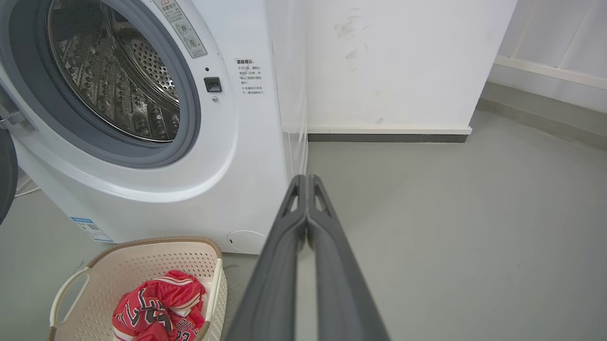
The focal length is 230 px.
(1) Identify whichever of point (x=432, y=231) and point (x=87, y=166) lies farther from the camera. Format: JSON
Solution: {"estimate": "point (x=432, y=231)"}
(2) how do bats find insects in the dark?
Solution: Many bats use echolocation, making high-pitched calls and listening for the echoes.
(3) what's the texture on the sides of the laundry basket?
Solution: Small perforated holes
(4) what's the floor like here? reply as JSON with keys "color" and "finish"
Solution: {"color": "grey", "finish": "smooth"}
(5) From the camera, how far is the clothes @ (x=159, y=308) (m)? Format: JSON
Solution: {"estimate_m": 0.459}
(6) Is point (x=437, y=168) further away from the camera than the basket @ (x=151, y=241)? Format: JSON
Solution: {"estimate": true}
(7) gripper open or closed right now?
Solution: Closed, fingertips together
